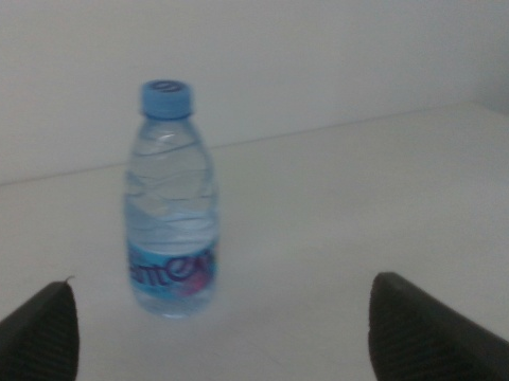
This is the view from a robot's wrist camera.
### Project the fingertip-to-bottle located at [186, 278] vector onto the approach axis: how long is it? Report lengths in cm.
approx. 18.8 cm

### what's the side-to-side gap from the fingers to the bottle
Report lengths in cm.
left by 1.8 cm

